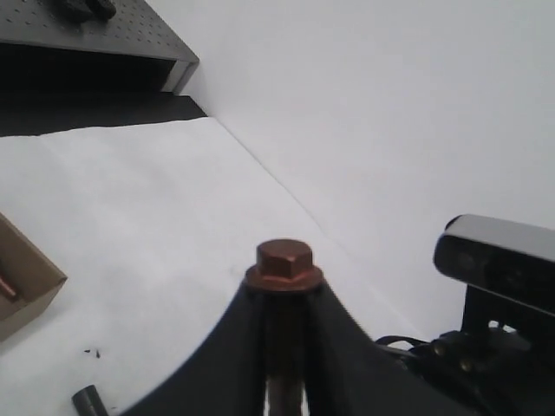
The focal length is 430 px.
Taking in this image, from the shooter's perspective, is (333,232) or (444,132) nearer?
(444,132)

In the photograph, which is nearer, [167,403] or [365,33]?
[167,403]

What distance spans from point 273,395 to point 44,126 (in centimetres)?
52.3

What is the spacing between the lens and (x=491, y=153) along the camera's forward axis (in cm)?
60.7

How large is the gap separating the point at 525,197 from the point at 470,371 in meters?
0.50

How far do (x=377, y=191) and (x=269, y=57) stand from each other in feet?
0.98

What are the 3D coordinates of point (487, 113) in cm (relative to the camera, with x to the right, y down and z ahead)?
(29.1, -10.6, 59.9)

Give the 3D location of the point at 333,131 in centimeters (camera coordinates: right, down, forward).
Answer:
(9.3, -9.8, 71.8)

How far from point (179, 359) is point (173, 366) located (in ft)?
0.03

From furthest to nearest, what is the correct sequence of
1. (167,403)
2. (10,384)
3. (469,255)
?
(10,384)
(469,255)
(167,403)

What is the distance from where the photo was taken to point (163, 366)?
0.41 m

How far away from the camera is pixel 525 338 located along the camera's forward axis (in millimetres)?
199

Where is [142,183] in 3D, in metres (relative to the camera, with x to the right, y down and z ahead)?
(-0.179, -0.008, 0.567)

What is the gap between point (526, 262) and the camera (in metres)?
0.19

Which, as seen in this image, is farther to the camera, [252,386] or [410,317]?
[410,317]

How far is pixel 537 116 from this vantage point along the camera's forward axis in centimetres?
57.1

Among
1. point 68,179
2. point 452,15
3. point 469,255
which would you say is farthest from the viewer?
point 452,15

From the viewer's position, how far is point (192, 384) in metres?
0.07

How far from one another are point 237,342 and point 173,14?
2.824 feet

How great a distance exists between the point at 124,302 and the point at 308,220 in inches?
15.98

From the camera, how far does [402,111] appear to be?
0.66 meters

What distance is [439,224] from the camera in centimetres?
66.4

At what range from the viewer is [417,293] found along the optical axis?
708mm
